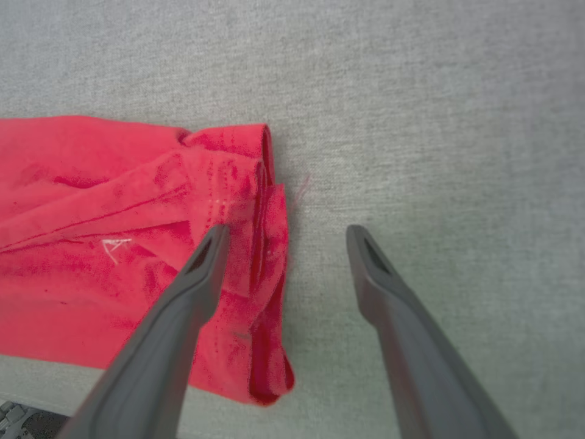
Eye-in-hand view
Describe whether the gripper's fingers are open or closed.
The gripper's fingers are open, with a gap between them.
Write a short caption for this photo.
A gripper reaches toward a red piece of fabric on a grey surface.
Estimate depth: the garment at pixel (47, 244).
142 mm
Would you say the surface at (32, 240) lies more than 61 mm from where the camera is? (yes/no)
Yes
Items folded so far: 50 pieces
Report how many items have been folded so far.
50 pieces have been folded so far.
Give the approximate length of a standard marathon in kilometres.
about 42 kilometres
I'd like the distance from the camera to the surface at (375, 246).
95 mm
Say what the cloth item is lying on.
a plain grey surface
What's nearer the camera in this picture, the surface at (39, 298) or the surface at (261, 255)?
The surface at (261, 255)
